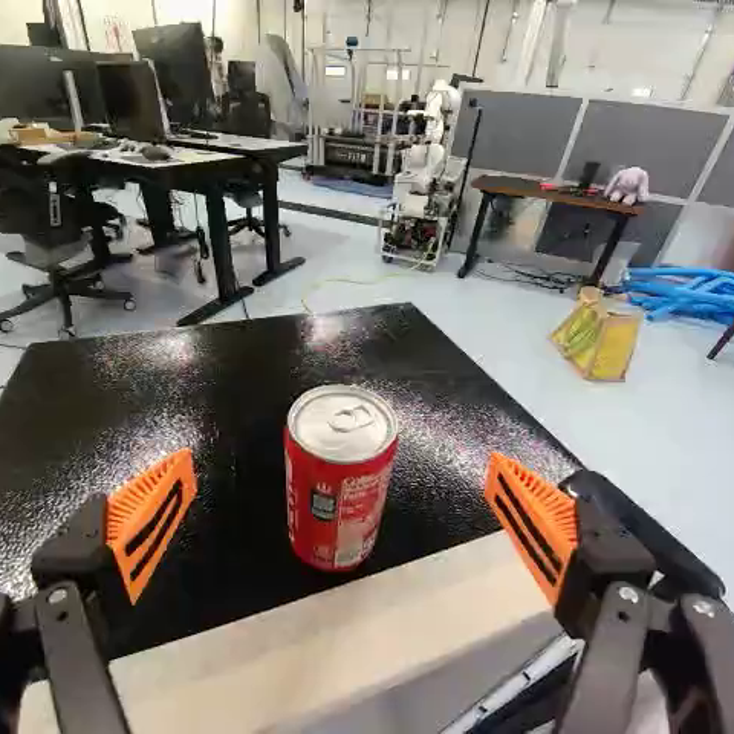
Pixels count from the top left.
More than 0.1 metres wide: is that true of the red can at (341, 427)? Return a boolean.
false
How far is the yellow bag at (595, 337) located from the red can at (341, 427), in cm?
about 208.3 centimetres
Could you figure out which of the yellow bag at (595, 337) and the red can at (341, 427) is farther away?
the yellow bag
